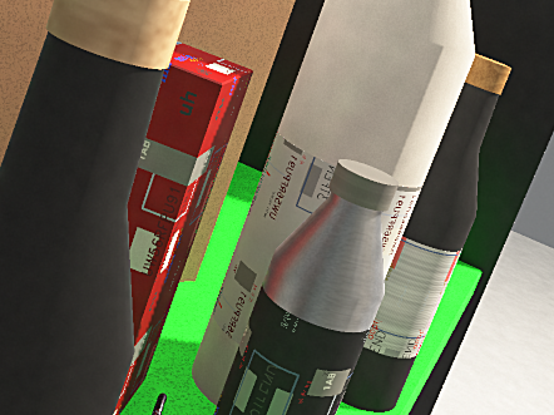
Who is nearer to the camera, the bottle located at 300,349 or the spot at 187,273?
The bottle located at 300,349
The bottle located at 300,349 to the spot at 286,367, how far in cm?
About 1.1 cm
Compute the depth of the spot at 418,327 in camera coordinates. (Unit: cm)
About 55.9 cm
Figure out whether the spot at 252,38 or the spot at 240,321 is nearer the camera.
The spot at 240,321
What's farther from the viewpoint: the spot at 36,365 or the spot at 286,367?
The spot at 286,367
